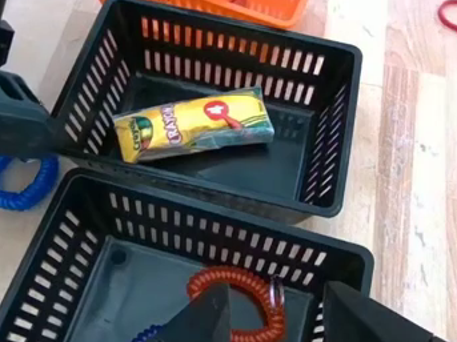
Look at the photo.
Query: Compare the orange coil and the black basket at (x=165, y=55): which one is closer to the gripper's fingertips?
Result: orange coil
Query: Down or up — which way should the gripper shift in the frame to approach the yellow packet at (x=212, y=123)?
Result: up
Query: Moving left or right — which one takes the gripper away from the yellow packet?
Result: right
